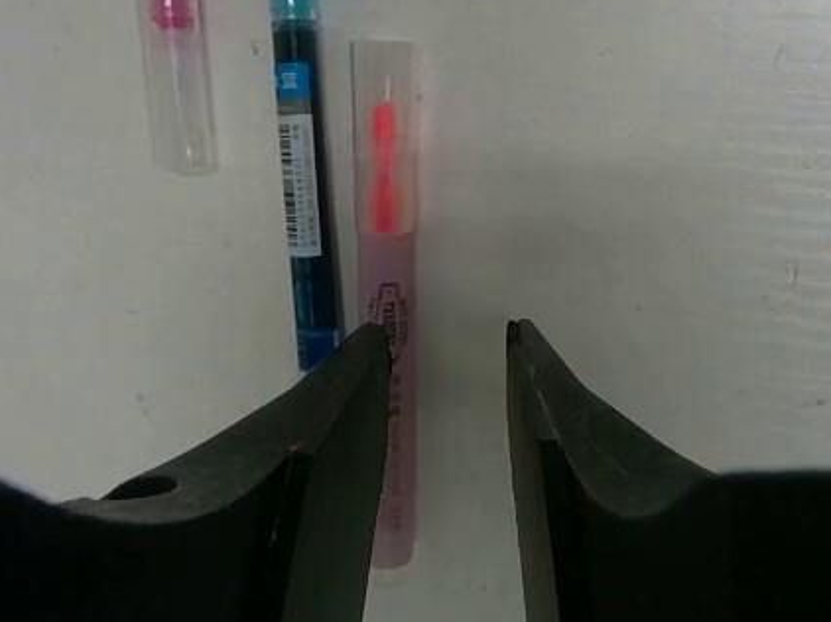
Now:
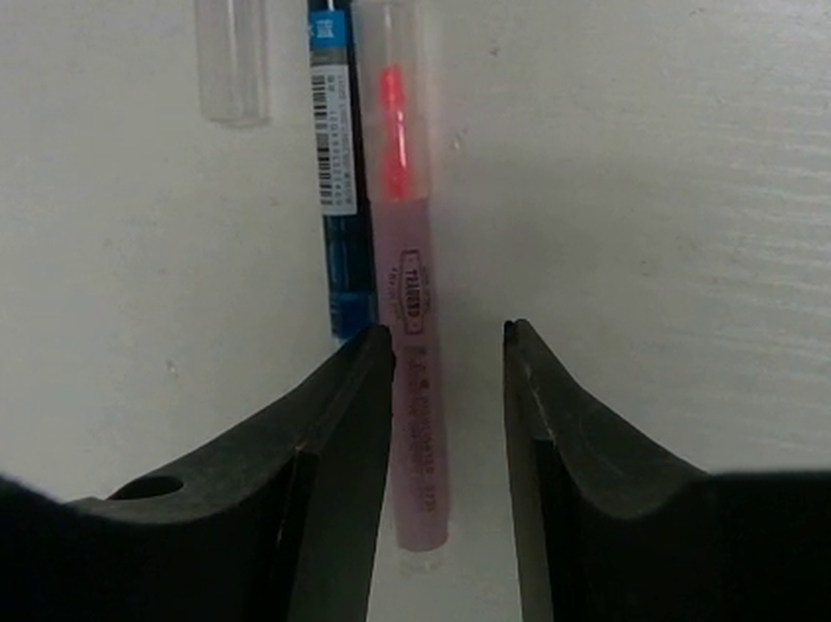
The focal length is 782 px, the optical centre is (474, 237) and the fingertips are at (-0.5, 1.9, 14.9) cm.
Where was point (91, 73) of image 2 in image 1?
[55, 127]
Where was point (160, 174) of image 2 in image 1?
[123, 220]
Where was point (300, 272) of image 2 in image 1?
[262, 310]
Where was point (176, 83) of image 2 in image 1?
[132, 135]
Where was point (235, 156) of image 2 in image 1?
[187, 202]
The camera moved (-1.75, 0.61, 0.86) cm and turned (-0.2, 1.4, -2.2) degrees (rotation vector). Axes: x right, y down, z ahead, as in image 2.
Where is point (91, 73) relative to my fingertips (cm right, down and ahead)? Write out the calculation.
Match in image 1: (55, 127)
Lens distortion: small
Corrected for the turn = (55, 127) rotated by (0.2, -1.4, 2.2) degrees = (35, 106)
Disparity in x = 35 - 91 = -56 px
Pixels from centre = 35 - 474 = -439 px
Depth = (focal length · move right - pixels from centre · move ahead) / disparity = (782 · (-1.75) - (-439) · 0.86) / (-56) = (-1368.5 - (-377.54)) / (-56) = -990.96 / (-56) = 17.7 cm
Right of the camera ≈ -8.8 cm
Down from the camera ≈ -3.8 cm
Offset = (right, down, depth) - fingertips = (-8.8, -3.8, 17.7) - (-0.5, 1.9, 14.9) = (-8.3, -5.7, 2.8) cm
Between the fingers? no
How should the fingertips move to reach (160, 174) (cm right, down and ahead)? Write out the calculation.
Match in image 1: (123, 220)
Lens distortion: small
Corrected for the turn = (123, 220) rotated by (0.2, -1.4, 2.2) degrees = (101, 203)
Disparity in x = 101 - 160 = -59 px
Pixels from centre = 101 - 474 = -373 px
Depth = (focal length · move right - pixels from centre · move ahead) / disparity = (782 · (-1.75) - (-373) · 0.86) / (-59) = (-1368.5 - (-320.78)) / (-59) = -1047.72 / (-59) = 17.8 cm
Right of the camera = (x - centre x) · depth / focal length = (160 - 474) · 17.8 / 782 = -7.1 cm
Down from the camera = (y - centre y) · depth / focal length = (174 - 237) · 17.8 / 782 = -1.4 cm
Offset = (right, down, depth) - fingertips = (-7.1, -1.4, 17.8) - (-0.5, 1.9, 14.9) = (-6.6, -3.3, 2.9) cm
Between the fingers? no
